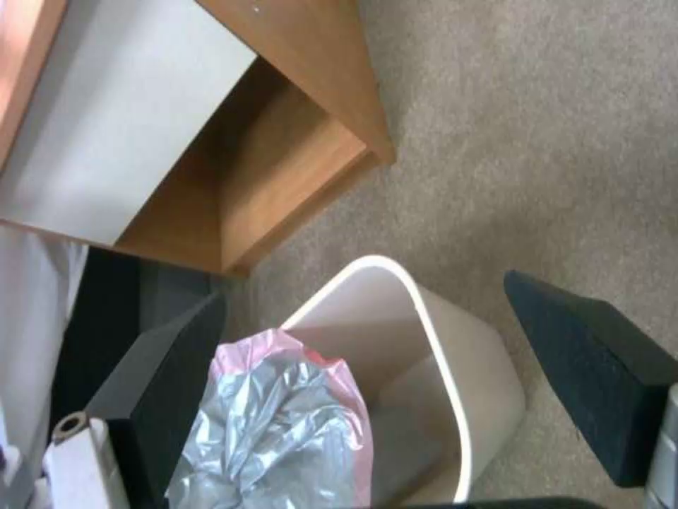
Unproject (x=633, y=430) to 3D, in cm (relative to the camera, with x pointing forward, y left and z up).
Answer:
(7.2, -6.2, -2.8)

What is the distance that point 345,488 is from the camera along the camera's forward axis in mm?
258

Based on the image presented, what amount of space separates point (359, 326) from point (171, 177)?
507 mm

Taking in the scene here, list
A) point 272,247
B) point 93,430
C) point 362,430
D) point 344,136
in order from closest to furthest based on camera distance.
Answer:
1. point 93,430
2. point 362,430
3. point 344,136
4. point 272,247

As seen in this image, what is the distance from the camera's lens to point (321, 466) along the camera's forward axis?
26.6 centimetres

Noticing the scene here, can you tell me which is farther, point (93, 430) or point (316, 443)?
point (316, 443)

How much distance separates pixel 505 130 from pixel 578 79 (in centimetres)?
9.0

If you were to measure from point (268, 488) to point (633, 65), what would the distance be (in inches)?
20.04

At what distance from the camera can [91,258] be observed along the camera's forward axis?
1.905ft

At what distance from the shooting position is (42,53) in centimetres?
28.2

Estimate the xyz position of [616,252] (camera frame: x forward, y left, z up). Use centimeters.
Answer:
(37.6, -30.4, 0.3)

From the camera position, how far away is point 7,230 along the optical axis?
0.490 meters

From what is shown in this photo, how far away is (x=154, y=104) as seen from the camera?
0.369 metres

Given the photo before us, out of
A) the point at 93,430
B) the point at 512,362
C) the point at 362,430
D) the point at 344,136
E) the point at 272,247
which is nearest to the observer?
the point at 93,430

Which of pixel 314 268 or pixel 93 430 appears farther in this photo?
pixel 314 268

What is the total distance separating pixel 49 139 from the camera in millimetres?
363

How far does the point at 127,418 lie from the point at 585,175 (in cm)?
48.2

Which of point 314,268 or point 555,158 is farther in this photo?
point 314,268

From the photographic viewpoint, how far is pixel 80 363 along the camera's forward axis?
52.0cm

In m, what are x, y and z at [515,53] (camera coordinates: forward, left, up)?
(0.474, -0.243, 0.211)

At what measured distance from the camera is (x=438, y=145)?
1.730 feet

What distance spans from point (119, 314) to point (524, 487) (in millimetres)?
653

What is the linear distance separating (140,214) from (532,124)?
61.8cm
